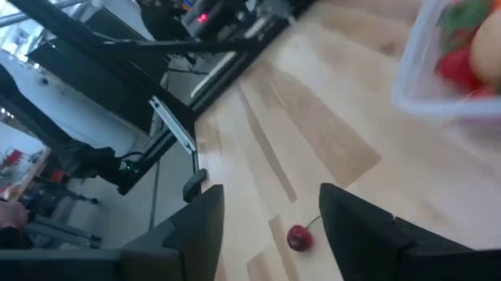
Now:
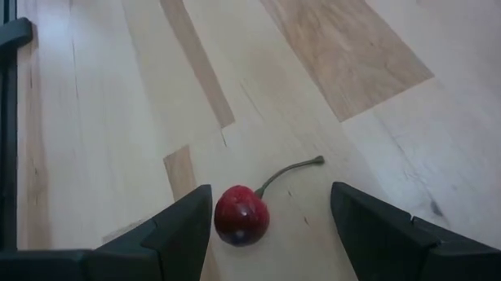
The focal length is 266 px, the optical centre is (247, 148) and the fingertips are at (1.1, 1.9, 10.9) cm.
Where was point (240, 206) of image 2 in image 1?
[296, 232]
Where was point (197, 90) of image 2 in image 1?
[280, 188]
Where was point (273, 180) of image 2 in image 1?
[313, 222]
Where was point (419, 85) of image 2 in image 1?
[376, 165]
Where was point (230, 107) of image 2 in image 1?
[295, 192]
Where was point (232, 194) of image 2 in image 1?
[294, 227]
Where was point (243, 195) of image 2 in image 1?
[298, 228]
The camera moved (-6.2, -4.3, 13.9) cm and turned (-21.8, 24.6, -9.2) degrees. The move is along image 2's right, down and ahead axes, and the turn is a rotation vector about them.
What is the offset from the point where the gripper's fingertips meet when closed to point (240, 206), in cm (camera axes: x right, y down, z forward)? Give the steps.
In image 1: (296, 232)
Lens distortion: small
Without the rotation = (296, 232) rotated by (21.8, -24.6, 9.2) degrees = (174, 125)
Parallax in y = 125 − 206 = -81 px
Pixels from centre = 125 − 148 = -23 px
Depth = (focal length × move down − pixels from centre × move ahead) ÷ parallax = (266 × (-4.3) − (-23) × 13.9) ÷ (-81) = (-1143.8 − (-319.7)) ÷ (-81) = -824.1 ÷ (-81) = 10.2 cm
Right of the camera = (x − centre x) × depth ÷ focal length = (240 − 247) × 10.2 ÷ 266 = -0.3 cm
Down from the camera = (y − centre y) × depth ÷ focal length = (206 − 148) × 10.2 ÷ 266 = 2.2 cm
Offset = (right, down, depth) − fingertips = (-0.3, 2.2, 10.2) − (1.1, 1.9, 10.9) = (-1.4, 0.3, -0.7) cm
Would the fingertips close on that exact spot? yes
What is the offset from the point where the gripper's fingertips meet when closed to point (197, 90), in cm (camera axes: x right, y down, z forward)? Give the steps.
In image 1: (280, 188)
Lens distortion: small
Without the rotation = (280, 188) rotated by (21.8, -24.6, 9.2) degrees = (163, 79)
Parallax in x = 163 − 197 = -34 px
Pixels from centre = 163 − 247 = -84 px
Depth = (focal length × move right − pixels from centre × move ahead) ÷ parallax = (266 × (-6.2) − (-84) × 13.9) ÷ (-34) = (-1649.2 − (-1167.6)) ÷ (-34) = -481.6 ÷ (-34) = 14.2 cm
Right of the camera = (x − centre x) × depth ÷ focal length = (197 − 247) × 14.2 ÷ 266 = -2.7 cm
Down from the camera = (y − centre y) × depth ÷ focal length = (90 − 148) × 14.2 ÷ 266 = -3.1 cm
Offset = (right, down, depth) − fingertips = (-2.7, -3.1, 14.2) − (1.1, 1.9, 10.9) = (-3.8, -5.0, 3.3) cm
Would the fingertips close on that exact spot? no
